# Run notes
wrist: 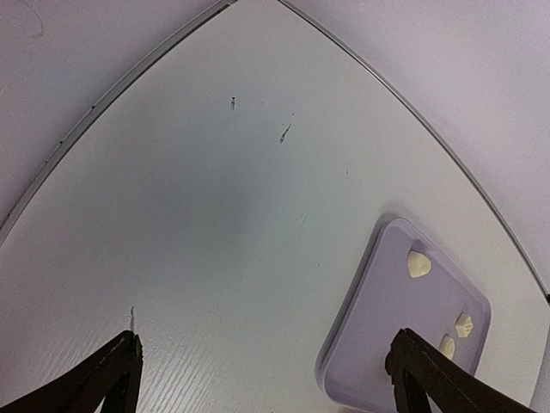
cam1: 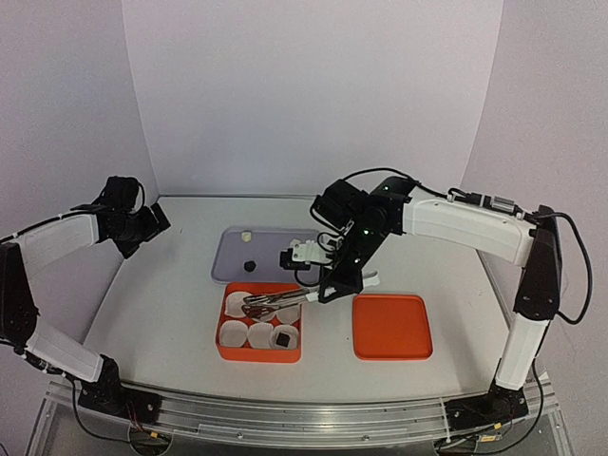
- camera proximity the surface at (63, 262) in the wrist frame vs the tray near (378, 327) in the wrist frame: The surface at (63, 262) in the wrist frame.
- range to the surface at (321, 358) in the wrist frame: 25.6 cm.
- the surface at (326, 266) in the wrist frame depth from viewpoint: 28.0 cm.
